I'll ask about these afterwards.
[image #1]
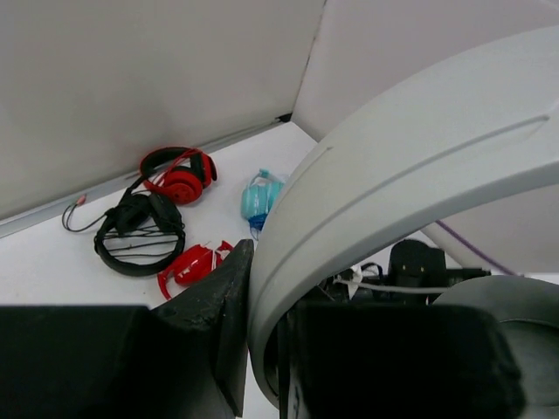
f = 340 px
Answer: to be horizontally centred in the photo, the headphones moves right.
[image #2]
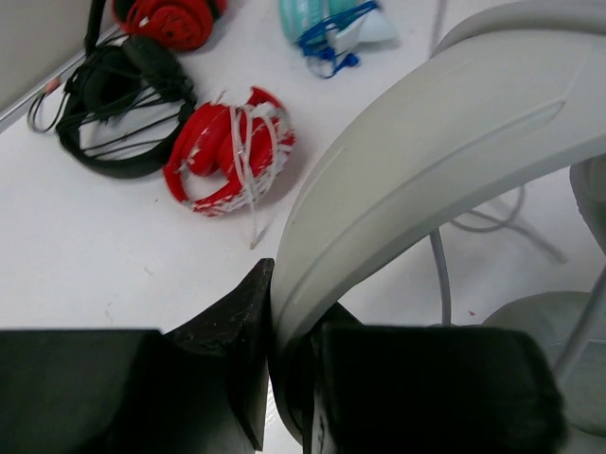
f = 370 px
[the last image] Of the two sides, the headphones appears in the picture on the left.
